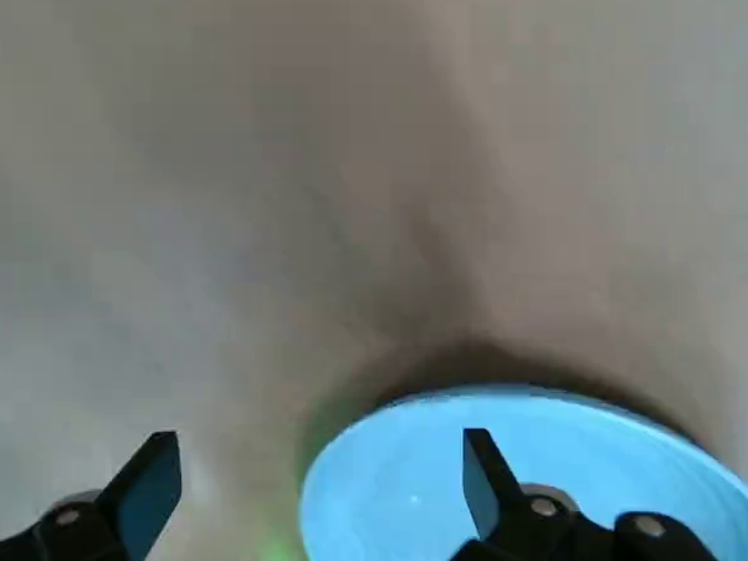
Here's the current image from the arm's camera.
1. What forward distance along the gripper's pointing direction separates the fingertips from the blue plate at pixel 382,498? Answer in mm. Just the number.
65
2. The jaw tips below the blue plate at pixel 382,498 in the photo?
no
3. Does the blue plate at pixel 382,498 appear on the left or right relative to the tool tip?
right
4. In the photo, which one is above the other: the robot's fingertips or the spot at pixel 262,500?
the robot's fingertips
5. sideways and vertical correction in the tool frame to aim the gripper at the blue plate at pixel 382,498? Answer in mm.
23 to the right; 64 down
